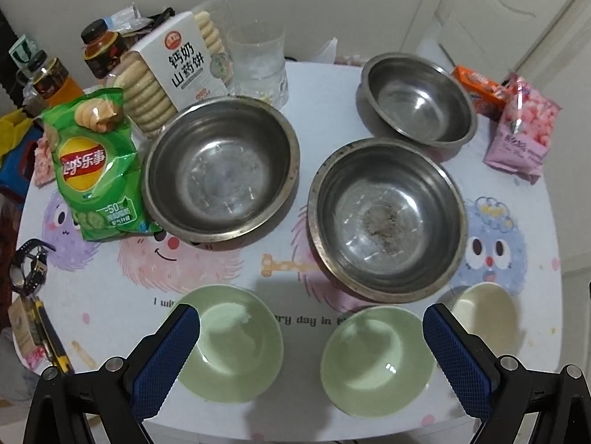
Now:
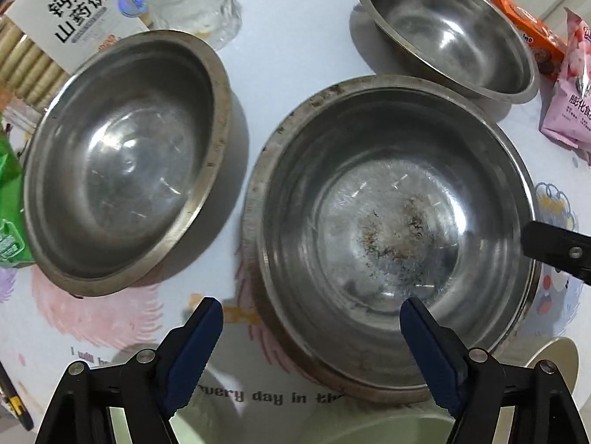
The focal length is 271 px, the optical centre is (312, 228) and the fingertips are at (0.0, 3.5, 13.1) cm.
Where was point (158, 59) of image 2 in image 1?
[245, 114]
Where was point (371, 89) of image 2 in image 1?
[369, 146]
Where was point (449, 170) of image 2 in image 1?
[413, 190]
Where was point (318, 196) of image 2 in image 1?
[338, 202]
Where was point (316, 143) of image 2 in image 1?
[339, 173]
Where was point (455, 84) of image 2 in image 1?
[416, 142]
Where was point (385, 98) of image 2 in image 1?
[376, 150]
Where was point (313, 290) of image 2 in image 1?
[337, 249]
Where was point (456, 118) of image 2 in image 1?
[414, 159]
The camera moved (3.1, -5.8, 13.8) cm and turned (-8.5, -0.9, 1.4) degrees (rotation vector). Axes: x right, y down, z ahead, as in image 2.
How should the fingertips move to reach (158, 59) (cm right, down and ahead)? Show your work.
Match in image 1: (245, 114)
Lens distortion: too large to triangulate
Estimated depth ~ 14.2 cm
Right of the camera ~ -10.9 cm
Down from the camera ~ -12.0 cm
Offset = (right, down, depth) - fingertips = (-10.9, -12.0, 14.2) - (0.0, 3.5, 13.1) = (-10.9, -15.5, 1.1) cm
Would closing now pinch that exact spot? no
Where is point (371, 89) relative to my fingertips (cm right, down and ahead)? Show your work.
Match in image 1: (369, 146)
Lens distortion: too large to triangulate
Estimated depth ~ 13.6 cm
Right of the camera ~ 3.4 cm
Down from the camera ~ -7.8 cm
Offset = (right, down, depth) - fingertips = (3.4, -7.8, 13.6) - (0.0, 3.5, 13.1) = (3.4, -11.3, 0.5) cm
Would closing now pinch that exact spot? no
